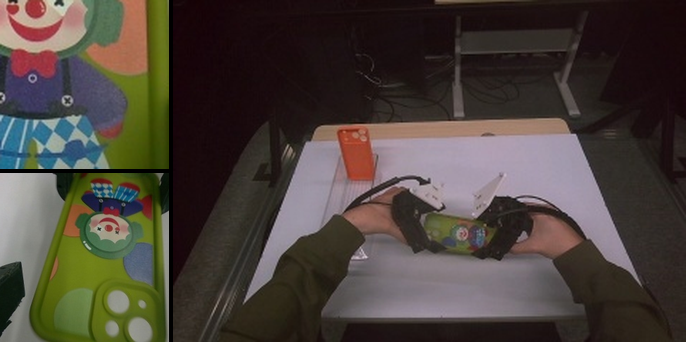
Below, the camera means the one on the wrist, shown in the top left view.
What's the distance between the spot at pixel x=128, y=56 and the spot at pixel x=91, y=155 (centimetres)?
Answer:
2.5 centimetres
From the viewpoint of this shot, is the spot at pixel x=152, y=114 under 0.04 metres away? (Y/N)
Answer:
N
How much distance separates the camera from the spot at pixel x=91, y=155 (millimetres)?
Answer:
83 millimetres
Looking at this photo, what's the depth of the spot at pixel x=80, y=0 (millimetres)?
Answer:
87 millimetres
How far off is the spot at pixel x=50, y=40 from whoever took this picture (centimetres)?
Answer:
8.3 centimetres
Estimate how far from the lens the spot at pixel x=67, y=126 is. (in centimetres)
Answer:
8.2 centimetres
